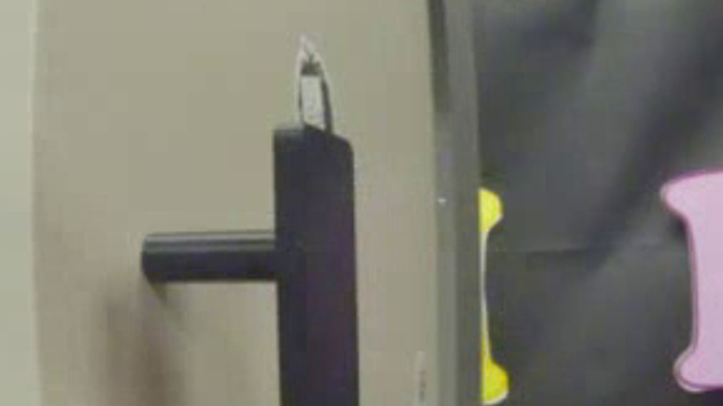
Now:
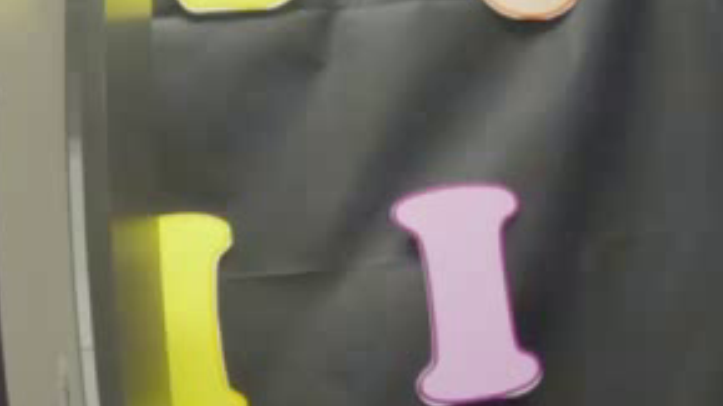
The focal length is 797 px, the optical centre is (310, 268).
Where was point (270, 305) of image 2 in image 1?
[537, 280]
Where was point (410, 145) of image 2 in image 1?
[676, 127]
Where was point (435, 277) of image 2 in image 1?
[700, 262]
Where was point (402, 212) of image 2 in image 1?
[671, 195]
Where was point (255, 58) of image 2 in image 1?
[525, 32]
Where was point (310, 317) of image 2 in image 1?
[575, 294]
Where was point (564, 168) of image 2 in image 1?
out of view
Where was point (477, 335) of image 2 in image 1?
out of view
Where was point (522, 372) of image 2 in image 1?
out of view
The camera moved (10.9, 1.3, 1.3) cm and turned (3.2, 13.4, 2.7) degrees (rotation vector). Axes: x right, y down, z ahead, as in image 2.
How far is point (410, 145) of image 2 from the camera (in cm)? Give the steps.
In image 1: (676, 127)
Lens distortion: too large to triangulate
Depth by eye ≈ 103.3 cm
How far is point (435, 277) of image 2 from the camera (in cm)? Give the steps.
In image 1: (700, 262)
Lens distortion: too large to triangulate
Depth by eye ≈ 100.7 cm
